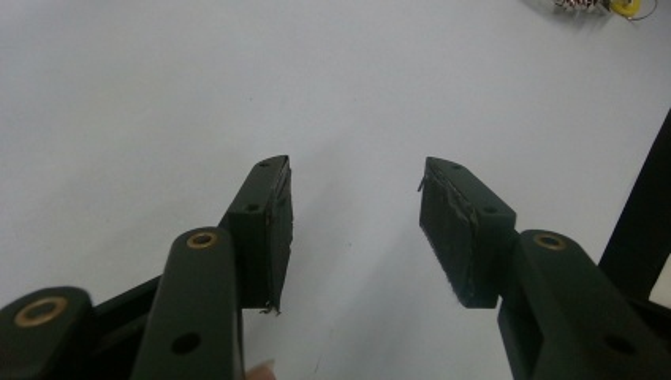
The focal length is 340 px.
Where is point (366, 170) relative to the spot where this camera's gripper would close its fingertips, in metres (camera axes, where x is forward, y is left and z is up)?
(0.050, -0.009, 0.005)

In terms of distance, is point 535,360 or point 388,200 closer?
point 535,360

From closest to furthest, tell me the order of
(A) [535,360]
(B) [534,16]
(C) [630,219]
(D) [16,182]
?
(A) [535,360], (D) [16,182], (C) [630,219], (B) [534,16]

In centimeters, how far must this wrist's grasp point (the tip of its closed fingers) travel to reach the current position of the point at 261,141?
6.0

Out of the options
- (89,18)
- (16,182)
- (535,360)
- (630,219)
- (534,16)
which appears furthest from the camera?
(534,16)

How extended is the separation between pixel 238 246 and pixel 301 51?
4.83 inches

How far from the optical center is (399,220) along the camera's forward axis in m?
0.154

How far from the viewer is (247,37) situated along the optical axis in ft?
0.545

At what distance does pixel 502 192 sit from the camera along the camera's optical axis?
0.170 m

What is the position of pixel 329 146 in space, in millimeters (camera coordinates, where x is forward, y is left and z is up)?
(158, 3, 20)

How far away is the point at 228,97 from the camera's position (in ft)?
0.507

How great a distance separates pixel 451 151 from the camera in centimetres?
17.1

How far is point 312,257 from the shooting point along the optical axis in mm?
141

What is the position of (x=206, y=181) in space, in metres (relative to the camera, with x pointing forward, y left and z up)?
(0.141, 0.053, 0.004)

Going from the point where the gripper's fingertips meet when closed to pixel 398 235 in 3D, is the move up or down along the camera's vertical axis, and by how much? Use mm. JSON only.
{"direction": "down", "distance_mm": 24}

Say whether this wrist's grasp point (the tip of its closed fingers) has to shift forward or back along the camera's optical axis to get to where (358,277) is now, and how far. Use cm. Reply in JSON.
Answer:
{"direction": "forward", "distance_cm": 3.4}

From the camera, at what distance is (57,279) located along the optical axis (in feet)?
0.392

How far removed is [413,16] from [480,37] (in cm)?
4.2

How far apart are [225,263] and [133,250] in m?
0.080

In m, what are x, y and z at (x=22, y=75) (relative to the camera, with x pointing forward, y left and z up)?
(0.139, 0.127, 0.047)

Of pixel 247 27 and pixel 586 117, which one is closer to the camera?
pixel 247 27

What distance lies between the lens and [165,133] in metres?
0.143

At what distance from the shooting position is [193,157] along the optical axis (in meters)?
0.143

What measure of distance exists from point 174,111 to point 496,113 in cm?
16.0

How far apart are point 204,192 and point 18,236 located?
64mm

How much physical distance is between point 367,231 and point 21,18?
17.4cm

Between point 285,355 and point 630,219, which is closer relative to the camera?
point 285,355
